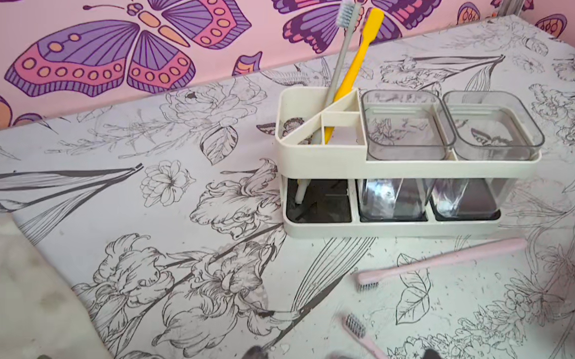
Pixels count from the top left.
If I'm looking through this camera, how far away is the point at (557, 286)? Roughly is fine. ~275 millimeters
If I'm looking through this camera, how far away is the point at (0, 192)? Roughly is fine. ~400 millimeters
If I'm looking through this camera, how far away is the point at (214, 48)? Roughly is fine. ~530 millimeters
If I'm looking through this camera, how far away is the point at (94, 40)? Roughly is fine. ~476 millimeters
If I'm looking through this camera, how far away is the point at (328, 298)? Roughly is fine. ~291 millimeters
